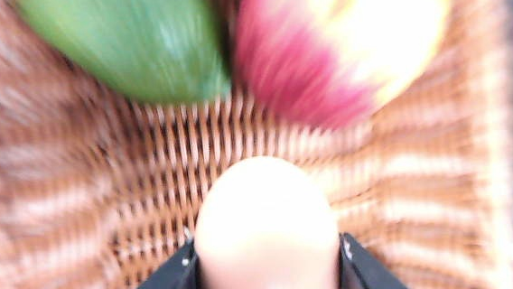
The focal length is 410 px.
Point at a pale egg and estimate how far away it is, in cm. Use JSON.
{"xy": [267, 239], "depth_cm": 9.7}
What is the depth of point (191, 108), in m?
0.195
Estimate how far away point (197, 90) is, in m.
0.160
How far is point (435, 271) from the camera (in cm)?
18.5
